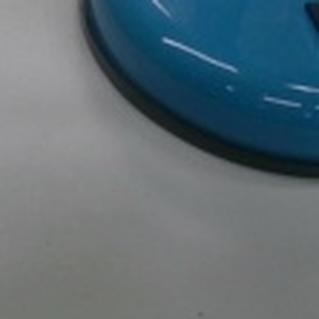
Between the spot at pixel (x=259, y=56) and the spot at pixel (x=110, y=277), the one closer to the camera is the spot at pixel (x=110, y=277).
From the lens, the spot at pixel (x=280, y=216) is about 17.5 cm away.
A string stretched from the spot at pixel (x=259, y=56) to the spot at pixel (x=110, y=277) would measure 7.5 cm.
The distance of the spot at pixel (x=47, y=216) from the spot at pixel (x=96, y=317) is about 3.0 cm.
